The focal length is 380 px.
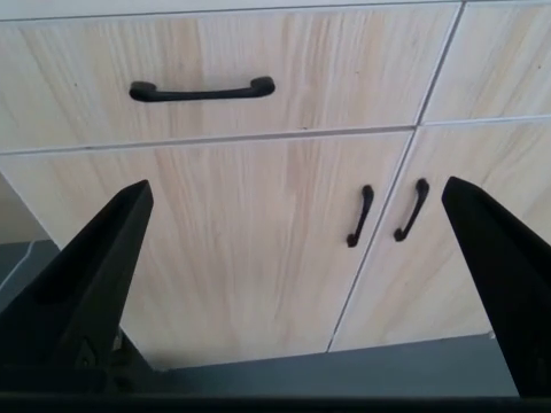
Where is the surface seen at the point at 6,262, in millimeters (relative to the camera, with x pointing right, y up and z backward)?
(-909, -189, -1267)

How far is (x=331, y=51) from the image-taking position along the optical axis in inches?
13.18

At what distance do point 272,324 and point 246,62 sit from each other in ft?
2.175

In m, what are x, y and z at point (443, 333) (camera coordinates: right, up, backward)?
(0.477, -0.361, -1.077)

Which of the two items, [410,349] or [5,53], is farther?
[410,349]

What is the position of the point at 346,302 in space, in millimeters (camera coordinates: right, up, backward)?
(151, -207, -814)

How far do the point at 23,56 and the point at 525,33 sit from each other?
1.448ft

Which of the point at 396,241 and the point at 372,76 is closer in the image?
the point at 372,76

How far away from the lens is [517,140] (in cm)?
49.0

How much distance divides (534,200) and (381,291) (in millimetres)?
327

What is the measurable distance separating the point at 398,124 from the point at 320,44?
0.470 ft

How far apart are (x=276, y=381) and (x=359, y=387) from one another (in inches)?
8.99

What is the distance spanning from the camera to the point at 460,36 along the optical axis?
349mm

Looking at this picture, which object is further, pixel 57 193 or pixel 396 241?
pixel 396 241

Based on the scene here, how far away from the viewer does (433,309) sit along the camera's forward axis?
3.006ft

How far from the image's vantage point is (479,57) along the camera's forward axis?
0.374 m

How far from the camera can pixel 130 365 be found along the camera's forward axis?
1.066 metres

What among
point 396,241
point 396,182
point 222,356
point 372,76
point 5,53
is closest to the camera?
point 5,53

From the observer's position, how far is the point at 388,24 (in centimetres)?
32.5

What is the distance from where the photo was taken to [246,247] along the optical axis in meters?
0.575

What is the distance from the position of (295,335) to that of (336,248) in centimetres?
41.4

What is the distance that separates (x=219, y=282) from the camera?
66.2cm

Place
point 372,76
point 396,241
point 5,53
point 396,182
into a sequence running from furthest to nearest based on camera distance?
1. point 396,241
2. point 396,182
3. point 372,76
4. point 5,53
